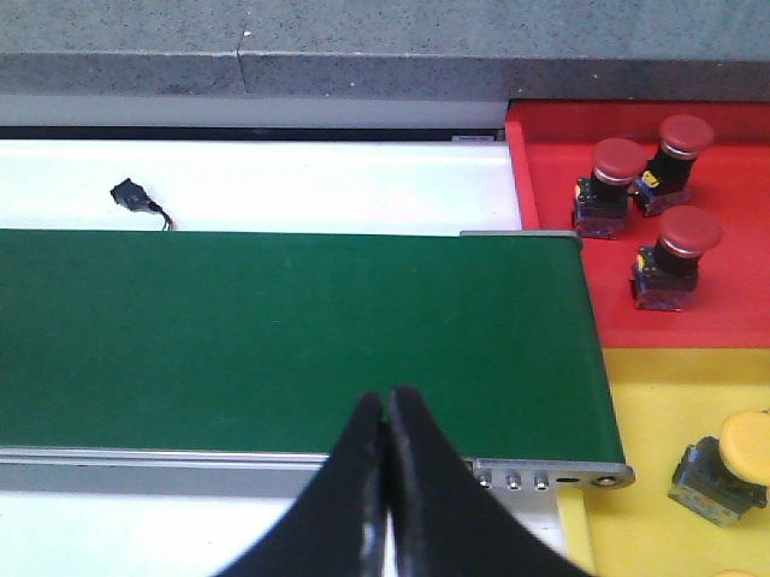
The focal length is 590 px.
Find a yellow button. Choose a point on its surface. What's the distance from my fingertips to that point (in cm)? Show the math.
Where the fingertips would meet: at (396, 437), depth: about 11.7 cm
Yellow button: at (744, 439), depth: about 29.4 cm
Forward = object depth - fingertip depth = 29.4 - 11.7 = 17.7 cm
Right of the fingertips: about 17.6 cm
Down from the fingertips: about 4.9 cm
Straight-line distance = sqrt(forward^2 + right^2 + down^2) = sqrt(17.7^2 + 17.6^2 + 4.9^2) = 25.4 cm
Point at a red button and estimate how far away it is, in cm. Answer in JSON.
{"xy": [686, 132], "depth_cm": 43.4}
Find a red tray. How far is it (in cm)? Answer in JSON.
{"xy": [551, 135], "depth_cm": 53.4}
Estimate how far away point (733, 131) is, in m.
0.524
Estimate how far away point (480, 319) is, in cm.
35.1
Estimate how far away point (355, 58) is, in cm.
47.2
